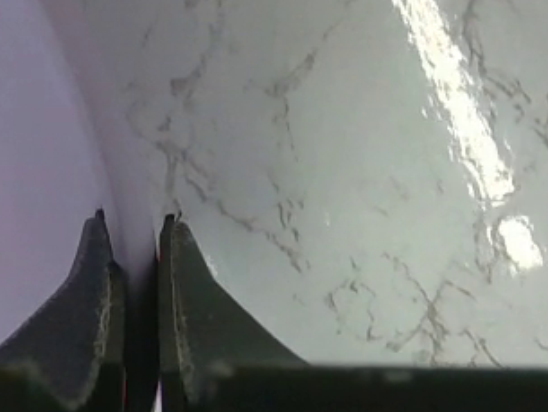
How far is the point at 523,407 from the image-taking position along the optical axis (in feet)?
0.120

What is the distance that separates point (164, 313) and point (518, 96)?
12.7cm

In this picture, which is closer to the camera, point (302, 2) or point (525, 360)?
point (302, 2)

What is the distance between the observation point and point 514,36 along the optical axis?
182 millimetres

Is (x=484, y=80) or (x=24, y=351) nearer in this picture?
(x=24, y=351)

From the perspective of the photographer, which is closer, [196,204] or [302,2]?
[302,2]

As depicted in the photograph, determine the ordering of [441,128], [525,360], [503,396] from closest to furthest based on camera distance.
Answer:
[503,396]
[441,128]
[525,360]

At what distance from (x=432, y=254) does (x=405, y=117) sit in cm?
4.1

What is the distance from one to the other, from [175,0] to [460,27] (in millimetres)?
73

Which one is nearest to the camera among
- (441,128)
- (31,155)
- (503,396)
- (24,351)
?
(503,396)

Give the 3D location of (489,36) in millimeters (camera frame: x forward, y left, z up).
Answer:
(182, -53, 42)

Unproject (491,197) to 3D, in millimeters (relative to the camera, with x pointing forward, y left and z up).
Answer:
(200, -57, 3)

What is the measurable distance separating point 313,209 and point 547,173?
2.40 inches

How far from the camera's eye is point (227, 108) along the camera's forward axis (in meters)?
0.195

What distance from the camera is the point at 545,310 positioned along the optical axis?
8.40 inches

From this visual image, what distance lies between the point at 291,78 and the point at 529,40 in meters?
0.059

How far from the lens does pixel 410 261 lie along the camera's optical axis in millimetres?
210

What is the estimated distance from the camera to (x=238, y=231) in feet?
0.691

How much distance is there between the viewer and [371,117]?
0.193 metres

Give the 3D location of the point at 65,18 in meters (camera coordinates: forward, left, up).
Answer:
(0.167, 0.052, 0.047)

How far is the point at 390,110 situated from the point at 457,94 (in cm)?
1.7

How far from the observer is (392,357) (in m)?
0.224

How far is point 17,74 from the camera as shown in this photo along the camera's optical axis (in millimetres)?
165
